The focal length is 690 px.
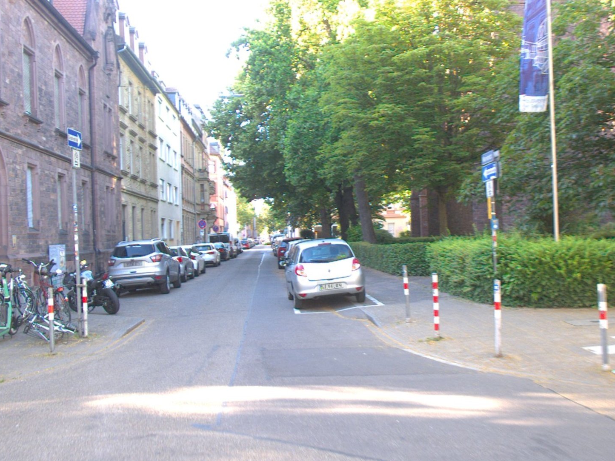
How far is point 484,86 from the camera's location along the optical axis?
24764mm

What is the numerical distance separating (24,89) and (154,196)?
23848 mm

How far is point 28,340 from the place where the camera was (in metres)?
11.8

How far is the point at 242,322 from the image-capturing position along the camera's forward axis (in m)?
13.2

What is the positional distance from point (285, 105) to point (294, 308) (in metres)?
19.1

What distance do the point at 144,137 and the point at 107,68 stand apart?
11.0 meters

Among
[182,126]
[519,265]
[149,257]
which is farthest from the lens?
[182,126]

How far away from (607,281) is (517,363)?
490 cm

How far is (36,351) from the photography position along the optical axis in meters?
10.9

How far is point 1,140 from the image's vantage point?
20489 mm

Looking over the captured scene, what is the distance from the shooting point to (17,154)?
71.8 ft

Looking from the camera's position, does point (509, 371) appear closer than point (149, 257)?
Yes

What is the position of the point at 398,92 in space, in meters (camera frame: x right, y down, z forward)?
(3.38, -4.88, 25.24)

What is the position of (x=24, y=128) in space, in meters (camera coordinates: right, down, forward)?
(-8.83, -3.06, 22.05)

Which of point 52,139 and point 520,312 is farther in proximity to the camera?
point 52,139

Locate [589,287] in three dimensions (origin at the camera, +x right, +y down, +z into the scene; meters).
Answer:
(5.19, 1.00, 12.40)

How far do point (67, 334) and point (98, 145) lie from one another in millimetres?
20399

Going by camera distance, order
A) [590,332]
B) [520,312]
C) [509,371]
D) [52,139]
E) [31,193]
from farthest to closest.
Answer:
[52,139] → [31,193] → [520,312] → [590,332] → [509,371]

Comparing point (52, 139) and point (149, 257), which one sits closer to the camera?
point (149, 257)

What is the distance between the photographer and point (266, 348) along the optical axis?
32.6ft

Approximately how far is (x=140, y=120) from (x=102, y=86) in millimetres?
11290

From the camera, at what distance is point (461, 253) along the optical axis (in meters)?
15.0

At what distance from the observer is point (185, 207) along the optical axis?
61.7 meters
